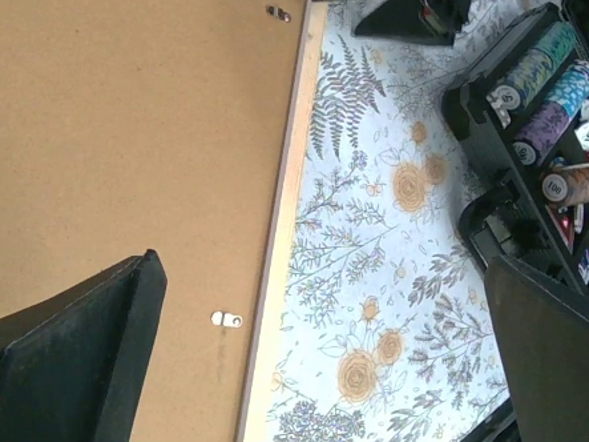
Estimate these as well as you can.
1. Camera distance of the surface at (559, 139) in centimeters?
56.7cm
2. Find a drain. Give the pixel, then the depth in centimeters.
This photo doesn't show any drain.
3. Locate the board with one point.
(31, 104)
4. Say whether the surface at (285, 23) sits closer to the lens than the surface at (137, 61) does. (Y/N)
N
